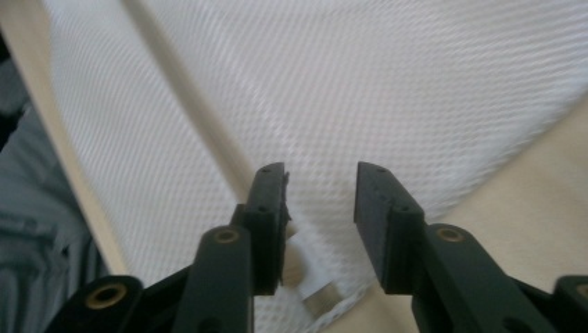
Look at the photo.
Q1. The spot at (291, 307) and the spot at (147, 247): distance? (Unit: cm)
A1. Approximately 8.2 centimetres.

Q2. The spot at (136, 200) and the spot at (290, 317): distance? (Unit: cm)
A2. Approximately 10.3 centimetres.

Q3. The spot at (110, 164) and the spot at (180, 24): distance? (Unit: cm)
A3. Approximately 10.0 centimetres.

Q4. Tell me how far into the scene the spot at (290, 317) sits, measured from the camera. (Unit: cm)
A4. Approximately 13.3 centimetres.

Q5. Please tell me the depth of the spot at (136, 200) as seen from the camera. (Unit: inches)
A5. Approximately 6.5 inches.

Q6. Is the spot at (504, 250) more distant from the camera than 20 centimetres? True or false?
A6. False.

